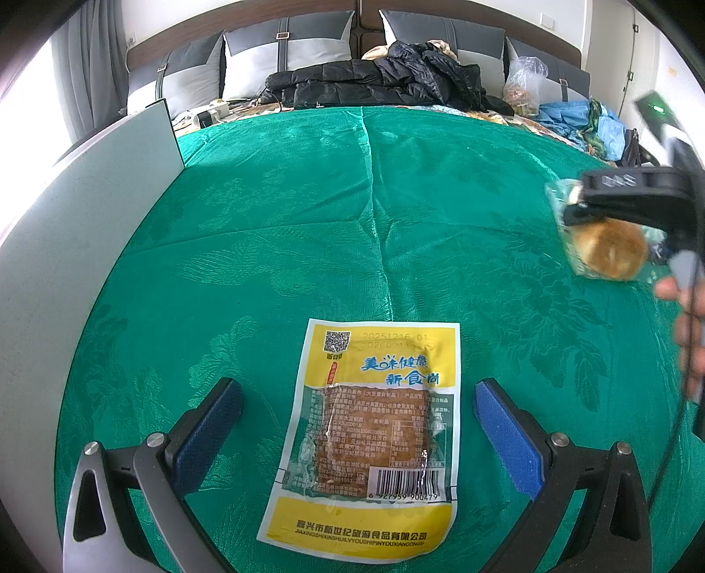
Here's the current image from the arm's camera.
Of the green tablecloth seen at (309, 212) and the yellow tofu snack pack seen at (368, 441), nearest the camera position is the yellow tofu snack pack.
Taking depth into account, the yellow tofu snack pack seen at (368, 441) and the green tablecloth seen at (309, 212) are 150 millimeters apart.
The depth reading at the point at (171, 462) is 54 millimeters.
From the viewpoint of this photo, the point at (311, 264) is 151 millimeters away.
